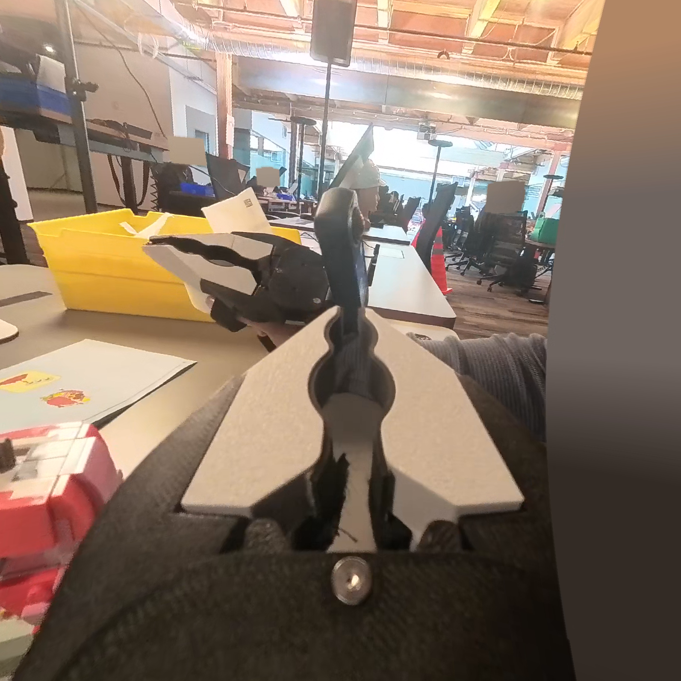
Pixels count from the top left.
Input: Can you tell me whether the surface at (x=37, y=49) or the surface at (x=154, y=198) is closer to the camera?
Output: The surface at (x=154, y=198), it seems.
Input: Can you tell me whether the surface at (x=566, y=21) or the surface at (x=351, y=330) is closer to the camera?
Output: The surface at (x=351, y=330), it seems.
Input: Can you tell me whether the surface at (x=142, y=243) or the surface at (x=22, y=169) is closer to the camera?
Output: The surface at (x=142, y=243), it seems.
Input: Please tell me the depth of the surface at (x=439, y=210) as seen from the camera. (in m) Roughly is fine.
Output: It's 2.0 m away.
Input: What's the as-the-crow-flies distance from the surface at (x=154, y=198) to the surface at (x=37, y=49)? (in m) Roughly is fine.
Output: Approximately 4.1 m.
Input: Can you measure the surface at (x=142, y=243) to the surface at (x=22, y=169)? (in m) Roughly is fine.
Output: approx 6.3 m
